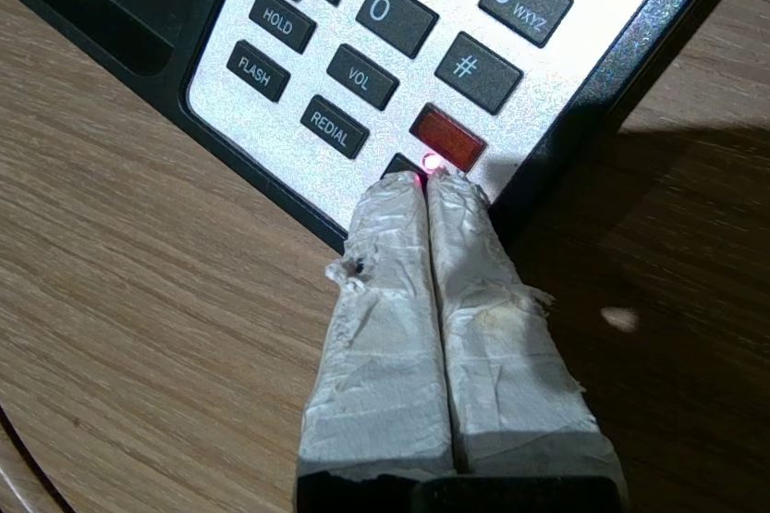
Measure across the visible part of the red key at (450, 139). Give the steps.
Real span ≈ 1.4 cm
Edge pixels: (417, 116), (477, 159)
Span in the image = √((477 - 417)² + (159 - 116)²) = 74 px
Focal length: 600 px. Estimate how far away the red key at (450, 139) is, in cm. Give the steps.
Distance = focal length × real span / span in the image = 600 × 1.4 / 74 = 11.4 cm
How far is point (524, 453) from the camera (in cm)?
7.1
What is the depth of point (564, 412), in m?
0.075
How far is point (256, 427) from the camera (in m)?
0.169
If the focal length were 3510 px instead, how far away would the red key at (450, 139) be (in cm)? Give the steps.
Distance = focal length × real span / span in the image = 3510 × 1.4 / 74 = 66.4 cm
